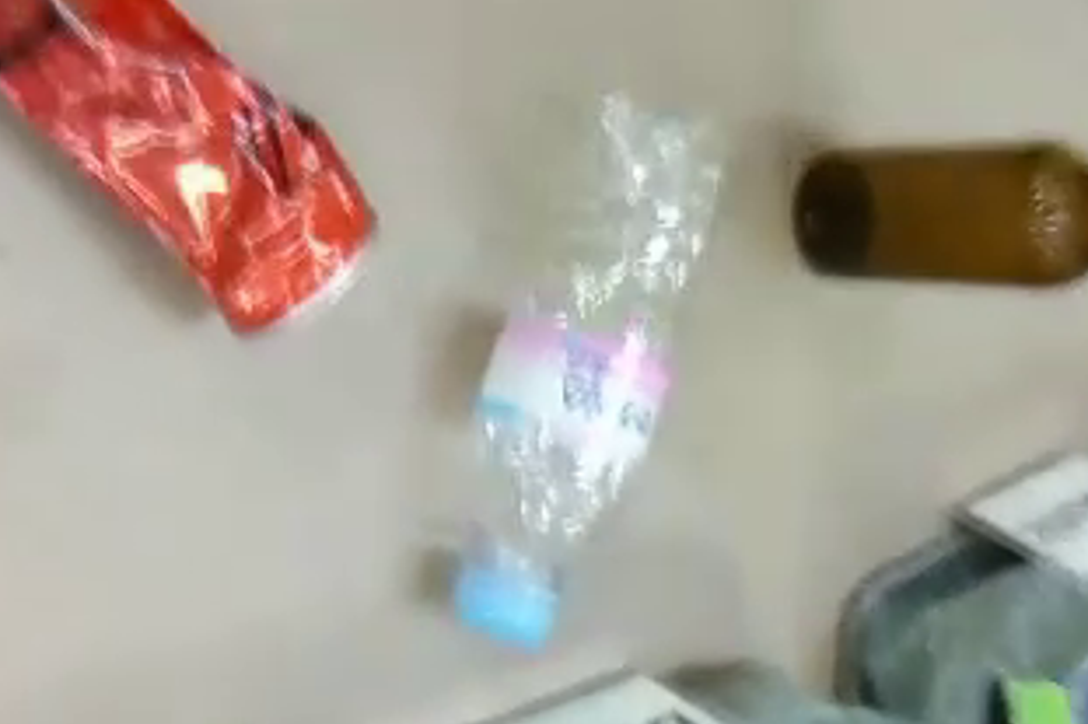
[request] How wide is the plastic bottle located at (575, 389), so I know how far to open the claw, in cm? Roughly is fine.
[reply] 6
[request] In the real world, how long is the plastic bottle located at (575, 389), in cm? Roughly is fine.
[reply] 17
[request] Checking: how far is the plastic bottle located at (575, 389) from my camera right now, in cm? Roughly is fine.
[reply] 37
